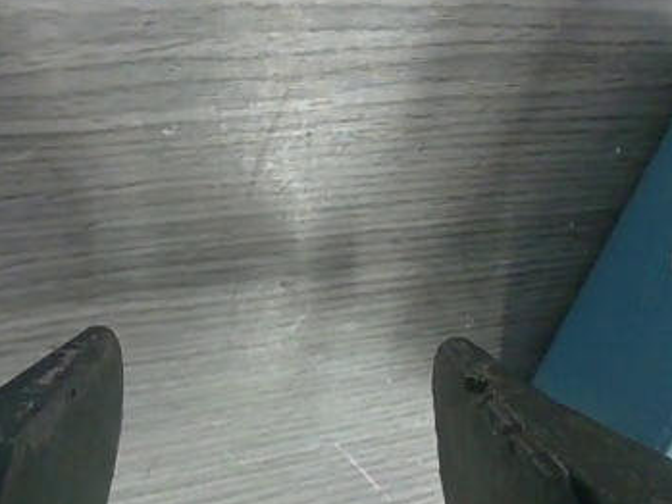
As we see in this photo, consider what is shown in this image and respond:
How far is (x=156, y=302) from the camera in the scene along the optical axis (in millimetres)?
162

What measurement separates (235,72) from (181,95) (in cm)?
1.1

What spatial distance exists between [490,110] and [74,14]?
91 mm

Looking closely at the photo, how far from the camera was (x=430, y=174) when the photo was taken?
0.18 m

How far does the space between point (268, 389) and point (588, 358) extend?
7.5 centimetres

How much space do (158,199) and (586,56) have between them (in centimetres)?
10.3

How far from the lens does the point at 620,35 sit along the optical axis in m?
0.20

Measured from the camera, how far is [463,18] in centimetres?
17.4

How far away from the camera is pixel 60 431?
0.343ft

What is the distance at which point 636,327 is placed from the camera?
0.609 feet

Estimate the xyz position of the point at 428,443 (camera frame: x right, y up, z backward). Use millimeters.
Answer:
(22, -47, -206)

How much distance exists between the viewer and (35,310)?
0.15 m

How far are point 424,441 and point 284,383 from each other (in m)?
0.04

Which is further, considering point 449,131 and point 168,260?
point 449,131

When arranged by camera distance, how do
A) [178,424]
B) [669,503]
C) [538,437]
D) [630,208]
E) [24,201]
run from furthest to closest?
[630,208] > [178,424] > [24,201] > [538,437] > [669,503]

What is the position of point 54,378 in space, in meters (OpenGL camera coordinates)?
(-0.039, -0.018, -0.114)

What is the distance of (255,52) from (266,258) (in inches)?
1.63

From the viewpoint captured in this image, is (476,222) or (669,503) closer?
(669,503)

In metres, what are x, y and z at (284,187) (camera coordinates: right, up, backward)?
(-0.011, 0.013, -0.167)

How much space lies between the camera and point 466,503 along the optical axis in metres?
0.12

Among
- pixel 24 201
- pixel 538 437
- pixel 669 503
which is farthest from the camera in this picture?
pixel 24 201

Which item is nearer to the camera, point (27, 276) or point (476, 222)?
point (27, 276)

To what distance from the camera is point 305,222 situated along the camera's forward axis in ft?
0.56
